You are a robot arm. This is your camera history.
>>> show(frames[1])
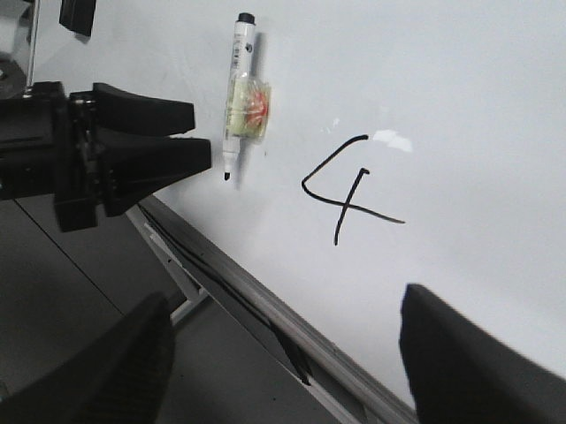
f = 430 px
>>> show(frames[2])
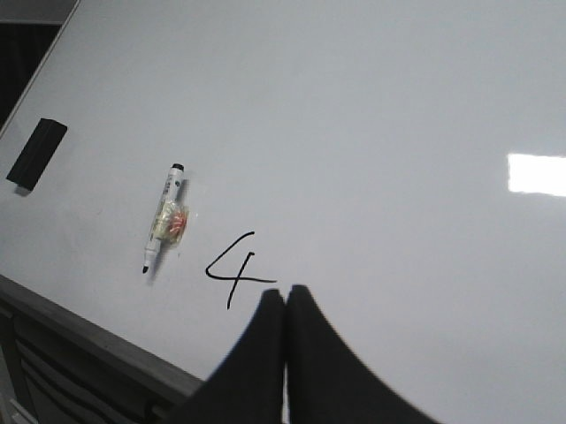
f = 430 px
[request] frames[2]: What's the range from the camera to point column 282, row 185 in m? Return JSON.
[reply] {"result_m": 0.442}
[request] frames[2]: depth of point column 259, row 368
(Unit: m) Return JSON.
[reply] {"result_m": 0.076}
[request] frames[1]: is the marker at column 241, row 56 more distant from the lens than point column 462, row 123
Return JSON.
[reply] {"result": true}
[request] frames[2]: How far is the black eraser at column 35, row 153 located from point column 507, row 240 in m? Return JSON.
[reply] {"result_m": 0.697}
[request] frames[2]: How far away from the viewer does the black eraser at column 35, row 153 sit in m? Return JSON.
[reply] {"result_m": 0.707}
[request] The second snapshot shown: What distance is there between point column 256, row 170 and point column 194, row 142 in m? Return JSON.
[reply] {"result_m": 0.119}
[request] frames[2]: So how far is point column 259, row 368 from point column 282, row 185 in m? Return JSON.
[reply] {"result_m": 0.369}
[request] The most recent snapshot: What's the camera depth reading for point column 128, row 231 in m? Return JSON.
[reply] {"result_m": 0.542}
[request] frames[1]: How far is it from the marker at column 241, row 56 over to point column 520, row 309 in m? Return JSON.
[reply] {"result_m": 0.256}
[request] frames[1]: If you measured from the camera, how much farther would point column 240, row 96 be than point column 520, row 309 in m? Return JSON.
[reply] {"result_m": 0.118}
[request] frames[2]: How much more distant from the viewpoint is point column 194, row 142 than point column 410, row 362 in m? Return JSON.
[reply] {"result_m": 0.233}
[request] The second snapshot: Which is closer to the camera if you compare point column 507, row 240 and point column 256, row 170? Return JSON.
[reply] {"result": "point column 507, row 240"}
